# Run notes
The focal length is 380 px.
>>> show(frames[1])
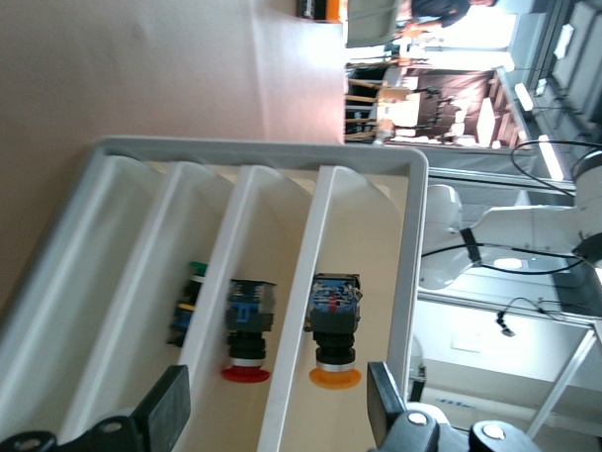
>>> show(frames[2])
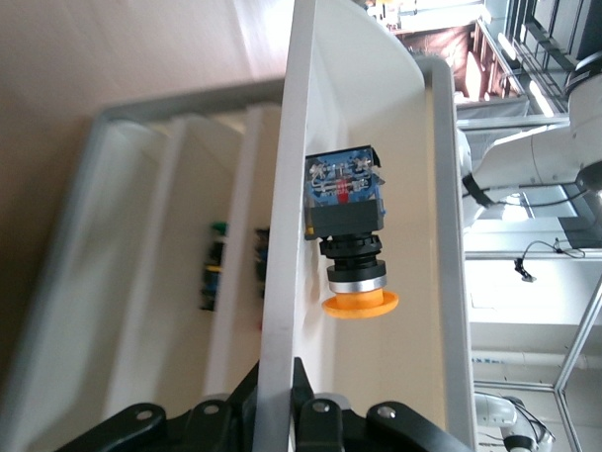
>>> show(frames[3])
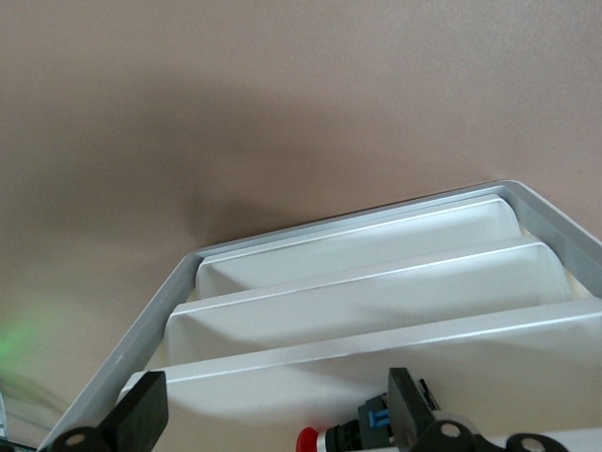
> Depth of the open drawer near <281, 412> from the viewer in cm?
roughly 20.4 centimeters
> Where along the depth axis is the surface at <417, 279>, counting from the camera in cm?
roughly 23.9 centimeters
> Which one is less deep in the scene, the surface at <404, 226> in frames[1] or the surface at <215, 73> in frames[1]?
the surface at <404, 226> in frames[1]
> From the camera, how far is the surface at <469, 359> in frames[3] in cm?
roughly 17.6 centimeters
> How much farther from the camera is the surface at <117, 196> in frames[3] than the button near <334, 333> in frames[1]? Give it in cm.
7.3 centimeters
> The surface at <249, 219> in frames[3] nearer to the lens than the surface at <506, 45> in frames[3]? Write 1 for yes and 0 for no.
0
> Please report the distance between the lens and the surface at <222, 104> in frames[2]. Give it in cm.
roughly 29.7 centimeters
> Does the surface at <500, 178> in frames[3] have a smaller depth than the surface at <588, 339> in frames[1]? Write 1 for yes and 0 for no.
1
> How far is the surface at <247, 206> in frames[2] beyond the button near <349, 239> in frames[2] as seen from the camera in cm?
roughly 5.3 centimeters
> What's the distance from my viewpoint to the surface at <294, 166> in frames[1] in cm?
roughly 29.5 centimeters
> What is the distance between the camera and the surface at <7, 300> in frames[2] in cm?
roughly 25.3 centimeters
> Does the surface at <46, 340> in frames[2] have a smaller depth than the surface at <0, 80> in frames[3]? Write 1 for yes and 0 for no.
1
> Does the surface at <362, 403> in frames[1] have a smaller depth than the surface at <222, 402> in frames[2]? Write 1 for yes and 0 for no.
0
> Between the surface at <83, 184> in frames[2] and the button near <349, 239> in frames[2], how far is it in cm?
roughly 22.3 centimeters
